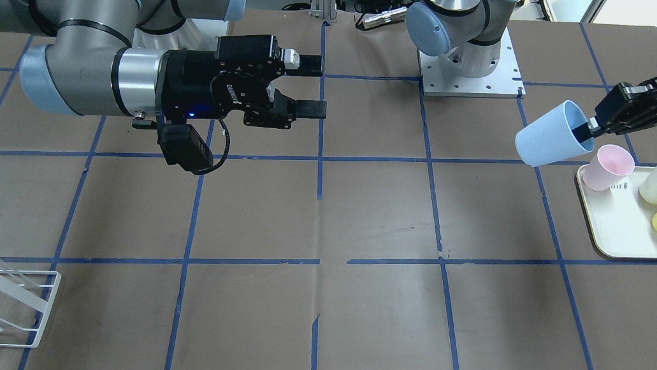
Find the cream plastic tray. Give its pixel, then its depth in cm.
(619, 219), 92.7 cm
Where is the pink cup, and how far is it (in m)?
(611, 163), 0.943 m
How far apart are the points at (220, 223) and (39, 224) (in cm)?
34.5
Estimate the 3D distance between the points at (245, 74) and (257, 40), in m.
0.044
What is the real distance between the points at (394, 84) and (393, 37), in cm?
16.1
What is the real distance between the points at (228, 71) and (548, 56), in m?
0.973
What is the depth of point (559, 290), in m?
0.844
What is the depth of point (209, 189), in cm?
91.9
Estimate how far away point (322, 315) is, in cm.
80.1
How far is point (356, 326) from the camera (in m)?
0.796
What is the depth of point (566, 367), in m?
0.776
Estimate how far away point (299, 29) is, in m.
1.166
